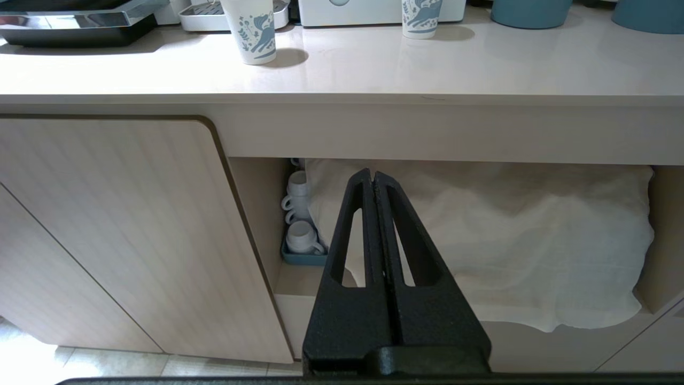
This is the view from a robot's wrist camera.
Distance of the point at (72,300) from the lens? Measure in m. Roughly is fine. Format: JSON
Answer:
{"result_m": 0.89}
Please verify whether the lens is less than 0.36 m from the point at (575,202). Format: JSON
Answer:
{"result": false}
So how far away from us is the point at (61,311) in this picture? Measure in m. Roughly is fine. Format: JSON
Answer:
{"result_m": 0.94}
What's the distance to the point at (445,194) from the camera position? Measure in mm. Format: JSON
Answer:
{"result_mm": 707}
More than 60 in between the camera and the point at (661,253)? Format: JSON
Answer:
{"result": false}
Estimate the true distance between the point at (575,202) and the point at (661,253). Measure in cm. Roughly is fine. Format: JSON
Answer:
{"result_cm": 22}
